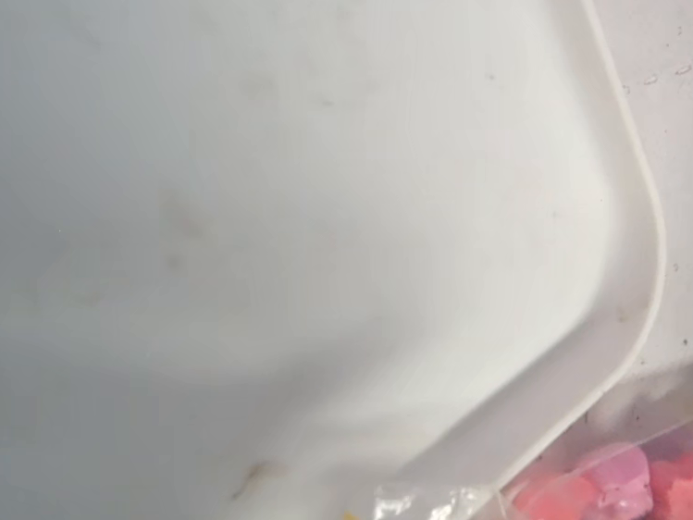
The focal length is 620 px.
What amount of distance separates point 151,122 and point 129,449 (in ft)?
0.169

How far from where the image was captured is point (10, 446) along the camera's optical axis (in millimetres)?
112

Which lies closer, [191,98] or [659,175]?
[191,98]

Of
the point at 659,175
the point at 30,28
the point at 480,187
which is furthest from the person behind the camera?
the point at 659,175

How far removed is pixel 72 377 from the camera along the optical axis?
0.377 feet

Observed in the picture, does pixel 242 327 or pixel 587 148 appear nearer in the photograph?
pixel 242 327

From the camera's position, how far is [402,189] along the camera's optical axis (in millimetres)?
131

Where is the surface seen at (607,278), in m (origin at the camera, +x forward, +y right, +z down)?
(0.149, 0.067, 0.005)

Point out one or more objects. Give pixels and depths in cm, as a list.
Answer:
- candies [685, 501]: 14.1 cm

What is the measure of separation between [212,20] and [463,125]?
5.3 cm

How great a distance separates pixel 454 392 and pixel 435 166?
47 millimetres

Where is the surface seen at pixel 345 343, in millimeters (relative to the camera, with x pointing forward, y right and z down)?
(129, 1, 15)

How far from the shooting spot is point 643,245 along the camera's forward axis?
14.5cm

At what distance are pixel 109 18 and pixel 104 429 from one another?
6.4 centimetres

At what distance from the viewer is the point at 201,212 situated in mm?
120

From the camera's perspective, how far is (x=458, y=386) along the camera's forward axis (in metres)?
0.137

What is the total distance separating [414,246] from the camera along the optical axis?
13.3 cm

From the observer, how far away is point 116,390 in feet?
0.383
